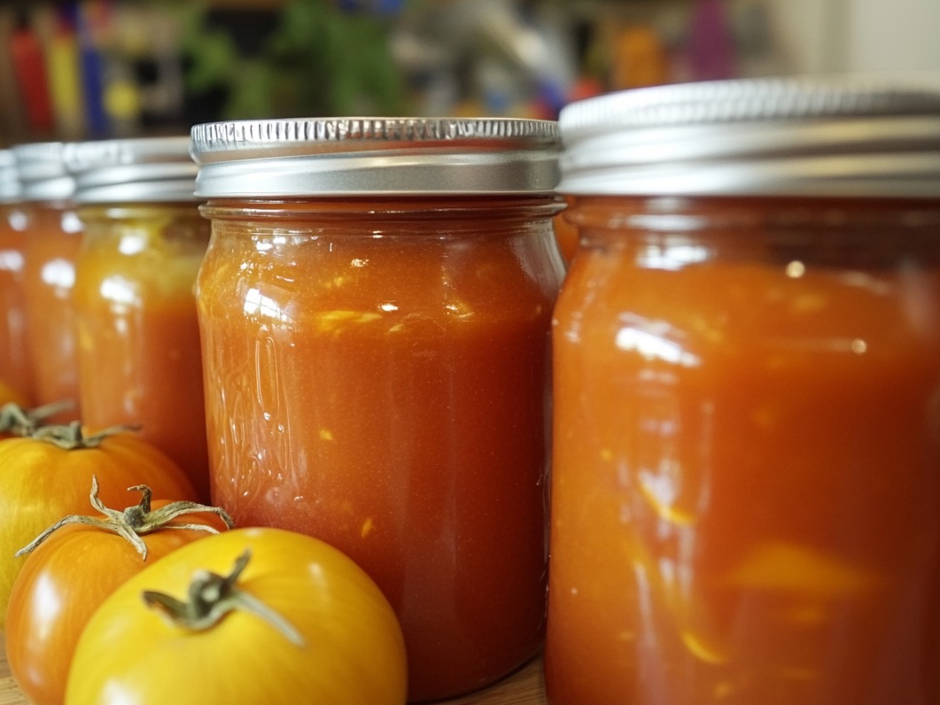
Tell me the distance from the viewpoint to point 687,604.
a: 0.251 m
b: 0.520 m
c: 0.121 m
a: 0.251 m

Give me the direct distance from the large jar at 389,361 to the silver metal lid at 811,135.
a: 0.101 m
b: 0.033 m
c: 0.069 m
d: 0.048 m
a: 0.101 m

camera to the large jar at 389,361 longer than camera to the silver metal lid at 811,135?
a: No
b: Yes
b: Yes

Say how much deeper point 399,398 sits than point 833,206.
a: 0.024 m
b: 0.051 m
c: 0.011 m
b: 0.051 m

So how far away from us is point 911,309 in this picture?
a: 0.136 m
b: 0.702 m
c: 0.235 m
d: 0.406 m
c: 0.235 m

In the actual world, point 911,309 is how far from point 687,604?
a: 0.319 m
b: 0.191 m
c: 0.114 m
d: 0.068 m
d: 0.068 m

